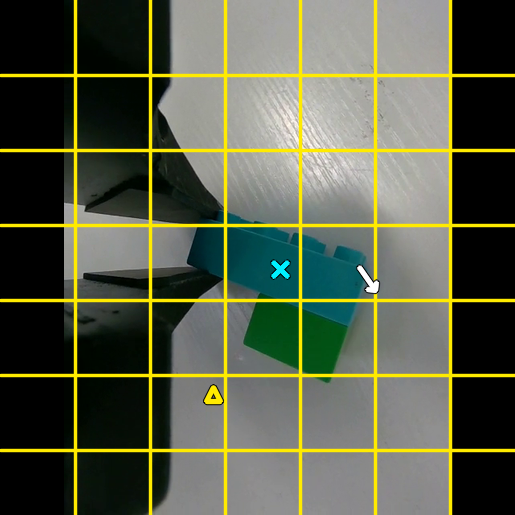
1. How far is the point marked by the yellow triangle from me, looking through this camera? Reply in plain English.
Looking through the camera, the point marked by the yellow triangle is about 156 millimetres away.
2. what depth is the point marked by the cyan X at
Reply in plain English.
Along the camera's viewing axis, the point marked by the cyan X is 108 millimetres out.
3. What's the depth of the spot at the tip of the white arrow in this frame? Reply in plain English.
Measured from the camera, the spot at the tip of the white arrow is 124 millimetres away.
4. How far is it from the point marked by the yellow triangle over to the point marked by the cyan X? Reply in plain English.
Taking depth into account, the point marked by the yellow triangle and the point marked by the cyan X are 85 millimetres apart.
